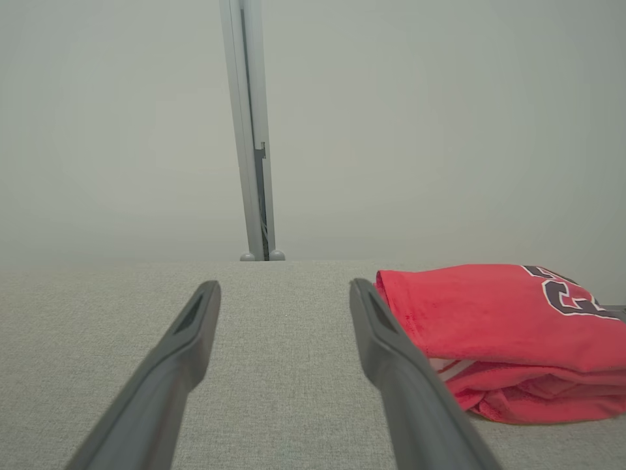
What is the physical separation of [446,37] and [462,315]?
0.581 m

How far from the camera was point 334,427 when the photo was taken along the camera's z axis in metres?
0.238

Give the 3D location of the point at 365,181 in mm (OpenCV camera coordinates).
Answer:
(114, -117, 743)

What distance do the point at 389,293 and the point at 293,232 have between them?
48.1 centimetres

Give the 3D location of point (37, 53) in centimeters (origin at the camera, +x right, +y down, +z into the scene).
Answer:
(-56.1, -37.4, 61.1)

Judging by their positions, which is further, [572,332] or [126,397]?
[572,332]

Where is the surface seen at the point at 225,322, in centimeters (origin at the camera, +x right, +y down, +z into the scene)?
(-9.8, 9.7, 34.5)

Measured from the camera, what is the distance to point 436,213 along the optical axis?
773mm

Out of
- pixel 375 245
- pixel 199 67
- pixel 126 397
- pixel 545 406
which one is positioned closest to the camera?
pixel 126 397

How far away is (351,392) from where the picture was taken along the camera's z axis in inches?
10.53

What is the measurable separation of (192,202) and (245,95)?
26.5 cm

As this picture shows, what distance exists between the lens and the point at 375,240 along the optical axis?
2.616ft

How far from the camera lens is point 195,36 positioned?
624 mm

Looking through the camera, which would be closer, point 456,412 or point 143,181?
point 456,412

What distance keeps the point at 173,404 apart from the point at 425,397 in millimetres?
54

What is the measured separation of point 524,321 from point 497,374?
0.171 feet

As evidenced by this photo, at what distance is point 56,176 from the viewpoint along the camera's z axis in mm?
702

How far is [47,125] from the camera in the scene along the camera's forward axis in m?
0.661

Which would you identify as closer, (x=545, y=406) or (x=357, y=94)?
(x=545, y=406)

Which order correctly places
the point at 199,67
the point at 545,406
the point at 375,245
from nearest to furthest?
1. the point at 545,406
2. the point at 199,67
3. the point at 375,245

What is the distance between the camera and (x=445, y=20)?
635mm

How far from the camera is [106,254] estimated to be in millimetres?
779

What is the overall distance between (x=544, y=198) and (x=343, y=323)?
657 mm
